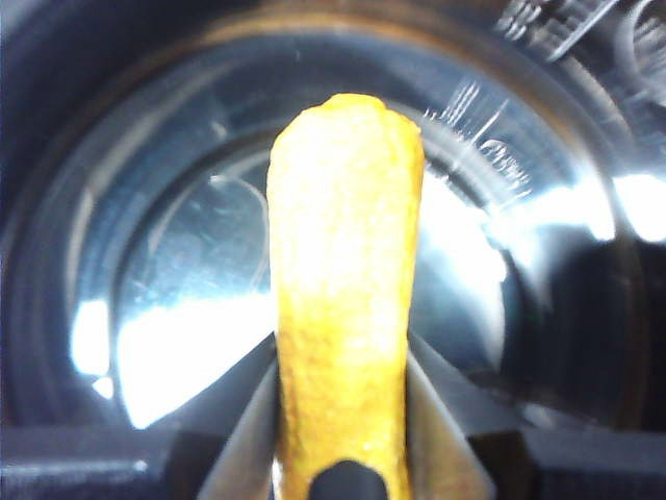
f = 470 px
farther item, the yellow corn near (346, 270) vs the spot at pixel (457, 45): spot at pixel (457, 45)
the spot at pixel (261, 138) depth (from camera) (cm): 16.4
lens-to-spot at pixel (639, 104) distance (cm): 12.6
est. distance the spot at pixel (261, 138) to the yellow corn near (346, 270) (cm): 8.6
